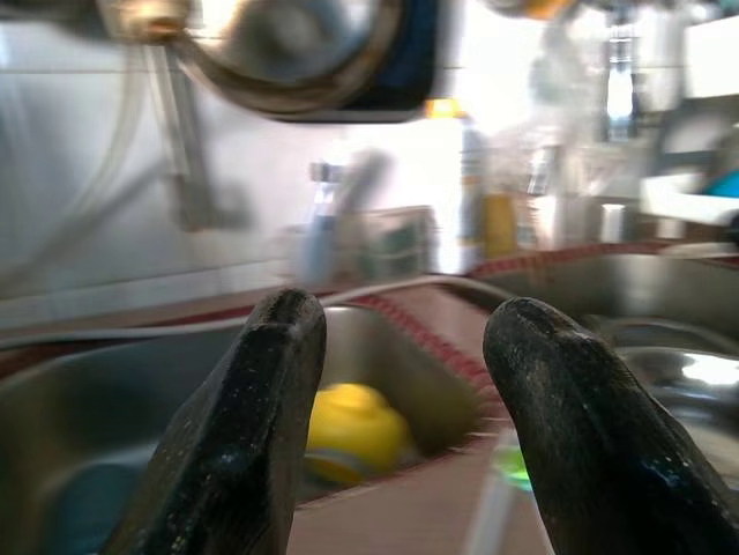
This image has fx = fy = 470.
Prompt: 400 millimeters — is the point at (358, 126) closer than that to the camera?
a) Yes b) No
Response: b

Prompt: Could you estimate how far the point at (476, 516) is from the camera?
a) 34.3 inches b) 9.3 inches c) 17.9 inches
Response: b

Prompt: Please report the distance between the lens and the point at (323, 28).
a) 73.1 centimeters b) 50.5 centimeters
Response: b

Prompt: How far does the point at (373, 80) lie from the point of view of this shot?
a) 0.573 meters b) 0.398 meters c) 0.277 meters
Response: a

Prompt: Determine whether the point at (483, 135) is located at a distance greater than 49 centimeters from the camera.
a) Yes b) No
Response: a

